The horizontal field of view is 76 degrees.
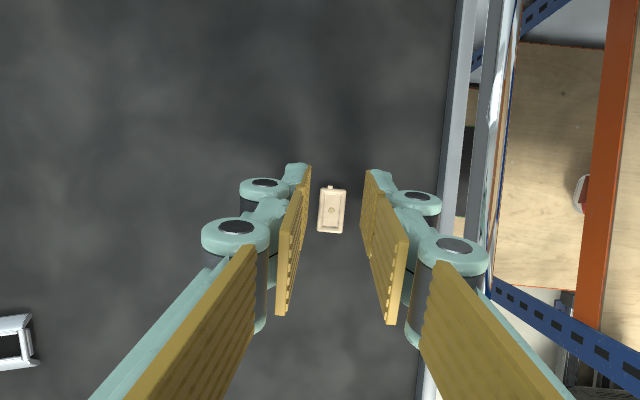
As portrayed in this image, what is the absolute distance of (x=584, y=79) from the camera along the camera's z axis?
74.6 centimetres

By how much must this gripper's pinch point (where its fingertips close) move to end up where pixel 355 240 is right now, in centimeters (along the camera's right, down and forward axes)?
(1.3, 1.9, 4.3)

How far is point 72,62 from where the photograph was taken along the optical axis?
238mm

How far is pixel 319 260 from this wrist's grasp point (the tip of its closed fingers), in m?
0.05

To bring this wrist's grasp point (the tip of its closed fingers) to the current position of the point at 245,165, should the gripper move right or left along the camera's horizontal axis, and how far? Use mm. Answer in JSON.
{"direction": "left", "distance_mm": 52}

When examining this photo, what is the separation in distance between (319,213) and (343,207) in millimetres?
14

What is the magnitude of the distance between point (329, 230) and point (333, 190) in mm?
23

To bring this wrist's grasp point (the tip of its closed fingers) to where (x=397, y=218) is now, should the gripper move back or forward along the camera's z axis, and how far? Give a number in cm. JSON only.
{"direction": "back", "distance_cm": 5.1}

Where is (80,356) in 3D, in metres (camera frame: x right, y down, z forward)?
(-0.143, 0.093, 0.245)

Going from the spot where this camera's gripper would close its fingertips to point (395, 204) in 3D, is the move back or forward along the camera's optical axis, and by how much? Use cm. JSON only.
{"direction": "back", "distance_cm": 2.9}

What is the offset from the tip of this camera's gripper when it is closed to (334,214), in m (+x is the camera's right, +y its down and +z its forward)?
(0.000, 0.003, 0.037)

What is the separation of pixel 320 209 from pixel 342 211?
1.3 cm

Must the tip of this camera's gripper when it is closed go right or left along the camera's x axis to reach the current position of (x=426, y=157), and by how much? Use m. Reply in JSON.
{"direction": "right", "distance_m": 0.054}

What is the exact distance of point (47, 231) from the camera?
24.2 centimetres

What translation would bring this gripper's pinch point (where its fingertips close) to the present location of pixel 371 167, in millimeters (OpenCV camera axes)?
(22, -24, 41)

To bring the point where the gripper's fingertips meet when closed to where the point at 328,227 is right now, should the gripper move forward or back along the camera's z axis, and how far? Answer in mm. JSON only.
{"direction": "forward", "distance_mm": 37}

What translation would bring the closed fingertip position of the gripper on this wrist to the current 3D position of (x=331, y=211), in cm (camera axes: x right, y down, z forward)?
(-0.1, 0.2, 3.7)

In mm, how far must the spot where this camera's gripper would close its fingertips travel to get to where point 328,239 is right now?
47

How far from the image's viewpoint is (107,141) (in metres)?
0.24

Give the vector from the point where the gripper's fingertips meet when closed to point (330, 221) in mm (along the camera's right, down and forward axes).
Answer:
(-2, 7, 38)
